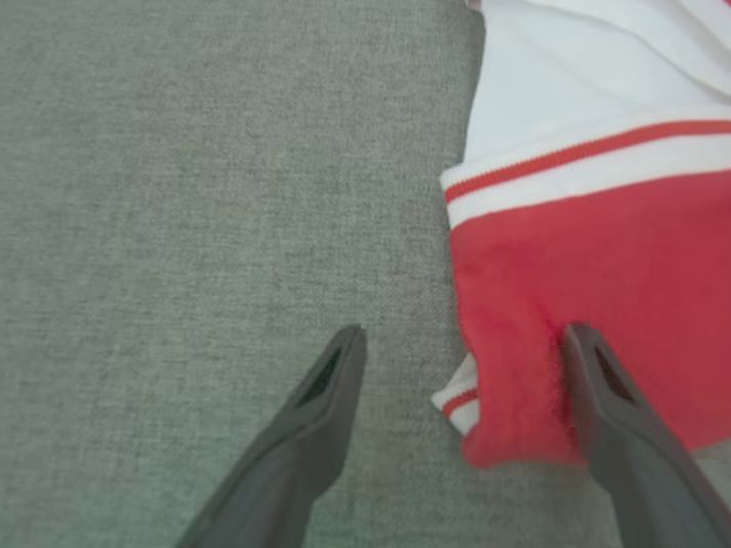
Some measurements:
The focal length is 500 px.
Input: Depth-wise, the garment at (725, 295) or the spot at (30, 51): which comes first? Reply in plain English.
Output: In the comparison between the garment at (725, 295) and the spot at (30, 51), the closer to the camera is the garment at (725, 295).
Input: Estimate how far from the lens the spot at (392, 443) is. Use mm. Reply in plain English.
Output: In this image, the depth of the spot at (392, 443) is roughly 107 millimetres.
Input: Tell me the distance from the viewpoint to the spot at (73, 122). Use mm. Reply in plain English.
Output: The spot at (73, 122) is at a depth of 155 millimetres.
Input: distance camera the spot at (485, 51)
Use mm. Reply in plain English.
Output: Along the camera's viewing axis, the spot at (485, 51) is 147 millimetres out.
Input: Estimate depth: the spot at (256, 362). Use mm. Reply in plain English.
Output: From where the picture was taken, the spot at (256, 362) is about 117 millimetres away.
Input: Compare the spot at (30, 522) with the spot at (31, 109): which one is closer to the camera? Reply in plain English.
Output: Between the spot at (30, 522) and the spot at (31, 109), the one closer to the camera is the spot at (30, 522).
